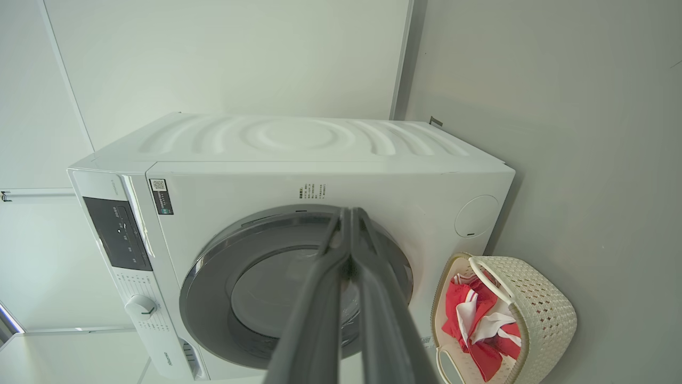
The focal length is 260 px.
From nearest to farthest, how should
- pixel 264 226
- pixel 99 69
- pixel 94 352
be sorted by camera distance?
pixel 264 226
pixel 99 69
pixel 94 352

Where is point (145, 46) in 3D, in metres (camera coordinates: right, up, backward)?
(-0.515, 0.385, -0.685)

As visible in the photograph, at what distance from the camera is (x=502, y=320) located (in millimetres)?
426

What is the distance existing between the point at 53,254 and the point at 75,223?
0.559ft

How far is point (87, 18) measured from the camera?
637 millimetres

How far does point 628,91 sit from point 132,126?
41.37 inches

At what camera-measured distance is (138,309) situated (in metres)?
0.443

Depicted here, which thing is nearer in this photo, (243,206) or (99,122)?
(243,206)

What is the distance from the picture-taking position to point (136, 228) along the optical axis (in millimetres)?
367

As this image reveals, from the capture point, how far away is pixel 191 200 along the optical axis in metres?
0.348

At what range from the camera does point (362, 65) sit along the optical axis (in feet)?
2.684

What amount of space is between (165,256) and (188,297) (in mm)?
71

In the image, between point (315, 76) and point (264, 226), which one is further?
point (315, 76)

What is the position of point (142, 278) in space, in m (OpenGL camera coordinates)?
(-0.317, -0.141, -0.420)

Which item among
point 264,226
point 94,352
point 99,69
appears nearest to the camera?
point 264,226

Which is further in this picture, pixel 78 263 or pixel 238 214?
pixel 78 263

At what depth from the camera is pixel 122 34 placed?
663 millimetres

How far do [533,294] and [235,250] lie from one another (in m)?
0.430

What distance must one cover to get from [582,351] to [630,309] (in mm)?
106

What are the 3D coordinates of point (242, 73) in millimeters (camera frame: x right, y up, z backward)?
(-285, 348, -778)

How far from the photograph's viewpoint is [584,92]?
34.5 cm

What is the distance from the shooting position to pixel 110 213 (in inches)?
13.94

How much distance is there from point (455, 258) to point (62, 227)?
1155 millimetres
